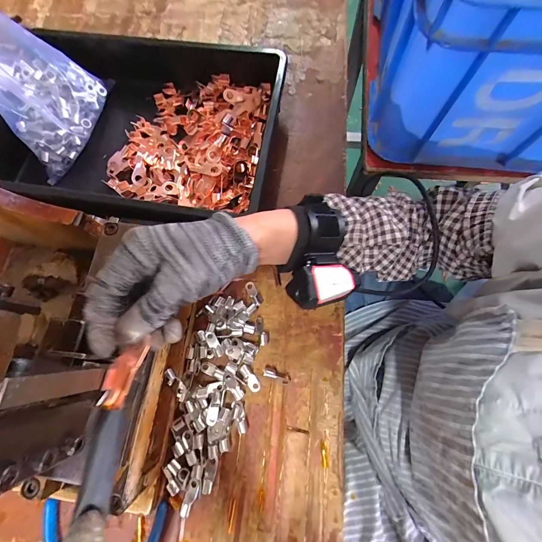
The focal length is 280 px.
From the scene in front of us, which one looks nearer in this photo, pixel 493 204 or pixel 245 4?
pixel 493 204

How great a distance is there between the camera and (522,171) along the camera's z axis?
369 millimetres

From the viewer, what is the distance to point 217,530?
28.3 cm

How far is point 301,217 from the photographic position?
24.0cm

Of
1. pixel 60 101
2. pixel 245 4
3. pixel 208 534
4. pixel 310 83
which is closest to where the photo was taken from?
pixel 208 534

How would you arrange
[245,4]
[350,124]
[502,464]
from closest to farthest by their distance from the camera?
1. [502,464]
2. [245,4]
3. [350,124]

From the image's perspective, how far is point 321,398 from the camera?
1.018 ft

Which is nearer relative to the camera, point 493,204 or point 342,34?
point 493,204

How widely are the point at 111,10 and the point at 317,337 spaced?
64.7cm

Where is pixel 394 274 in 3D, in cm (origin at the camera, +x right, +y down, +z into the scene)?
(13.3, 0.4, 30.5)

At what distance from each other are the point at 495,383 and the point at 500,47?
0.882 feet

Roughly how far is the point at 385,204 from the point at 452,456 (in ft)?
0.699

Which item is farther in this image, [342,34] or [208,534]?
[342,34]

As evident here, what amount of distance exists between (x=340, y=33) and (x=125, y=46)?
318 millimetres

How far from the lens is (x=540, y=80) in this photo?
0.886 ft

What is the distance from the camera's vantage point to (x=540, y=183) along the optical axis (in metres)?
0.228

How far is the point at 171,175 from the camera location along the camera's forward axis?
1.242 ft

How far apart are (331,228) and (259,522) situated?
0.299 metres

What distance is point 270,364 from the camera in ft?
1.055

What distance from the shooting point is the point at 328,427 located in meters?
0.301

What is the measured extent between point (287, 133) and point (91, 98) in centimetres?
27.5

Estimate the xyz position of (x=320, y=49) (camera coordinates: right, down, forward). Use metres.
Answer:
(0.078, -0.350, 0.446)

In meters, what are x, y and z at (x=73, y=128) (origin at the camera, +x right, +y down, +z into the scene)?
(-0.262, -0.189, 0.373)
